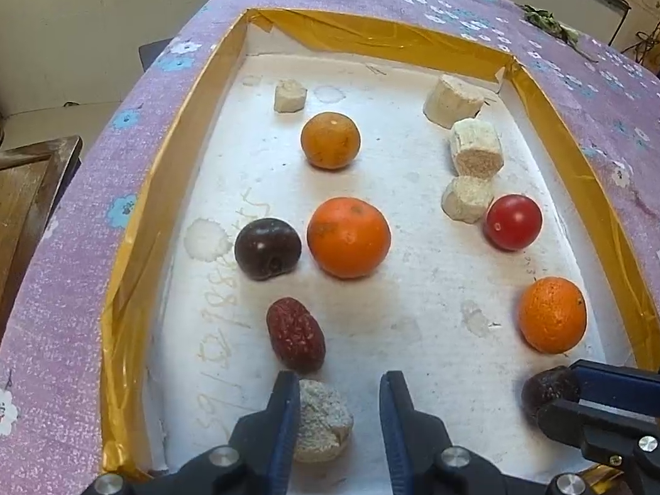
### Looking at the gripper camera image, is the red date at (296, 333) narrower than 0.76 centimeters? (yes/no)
No

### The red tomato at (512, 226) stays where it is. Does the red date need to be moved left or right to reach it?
Right

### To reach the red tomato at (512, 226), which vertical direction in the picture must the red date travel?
Up

